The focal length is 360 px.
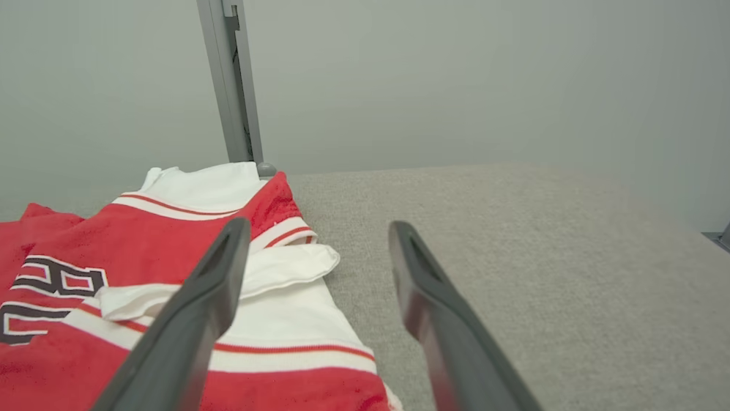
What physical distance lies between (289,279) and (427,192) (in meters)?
0.176

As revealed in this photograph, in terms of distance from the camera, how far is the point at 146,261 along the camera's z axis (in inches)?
8.71

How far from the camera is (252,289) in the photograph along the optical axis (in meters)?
0.187

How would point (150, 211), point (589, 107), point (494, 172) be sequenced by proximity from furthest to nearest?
point (589, 107) → point (494, 172) → point (150, 211)

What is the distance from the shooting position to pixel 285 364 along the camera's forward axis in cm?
15.5

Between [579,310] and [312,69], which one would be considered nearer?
[579,310]

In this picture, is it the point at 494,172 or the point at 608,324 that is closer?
the point at 608,324

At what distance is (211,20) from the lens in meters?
0.517

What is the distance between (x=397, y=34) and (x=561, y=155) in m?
0.374

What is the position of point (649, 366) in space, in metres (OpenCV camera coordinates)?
(0.144, 0.082, 0.191)

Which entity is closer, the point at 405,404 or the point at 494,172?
the point at 405,404

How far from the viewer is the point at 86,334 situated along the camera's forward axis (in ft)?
0.516

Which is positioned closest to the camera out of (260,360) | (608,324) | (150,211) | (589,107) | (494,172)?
(260,360)

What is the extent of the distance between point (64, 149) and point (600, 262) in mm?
777

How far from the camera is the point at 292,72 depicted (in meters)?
0.573

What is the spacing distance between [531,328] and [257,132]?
53.8 cm

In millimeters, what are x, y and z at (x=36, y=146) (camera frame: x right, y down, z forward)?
(-584, -106, 568)

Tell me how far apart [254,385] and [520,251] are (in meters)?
0.199

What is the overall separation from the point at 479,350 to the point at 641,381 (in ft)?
0.561

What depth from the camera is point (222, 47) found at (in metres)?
0.541

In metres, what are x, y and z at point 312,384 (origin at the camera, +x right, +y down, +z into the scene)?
(-0.022, 0.075, 0.147)

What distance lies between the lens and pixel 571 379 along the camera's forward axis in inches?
7.14

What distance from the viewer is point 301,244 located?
22.9 centimetres
